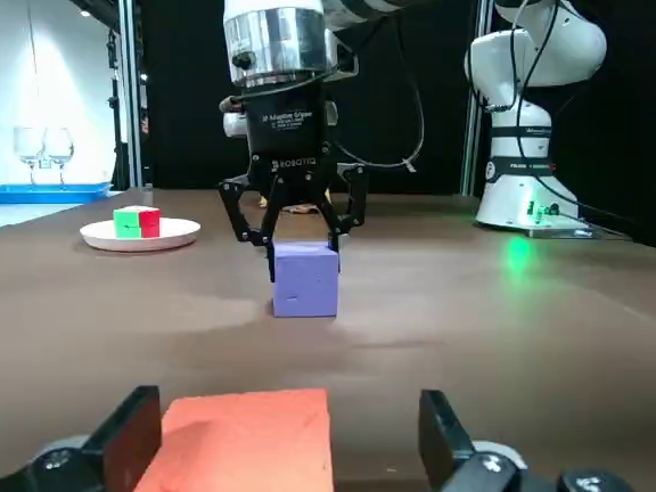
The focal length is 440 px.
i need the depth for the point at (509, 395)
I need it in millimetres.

295 millimetres

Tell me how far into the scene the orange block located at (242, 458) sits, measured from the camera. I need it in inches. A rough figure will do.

5 inches

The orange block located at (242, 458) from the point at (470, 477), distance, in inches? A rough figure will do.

3 inches

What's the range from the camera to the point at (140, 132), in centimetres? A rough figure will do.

147 centimetres

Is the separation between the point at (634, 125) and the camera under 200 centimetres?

Yep

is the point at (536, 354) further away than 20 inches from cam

Nope

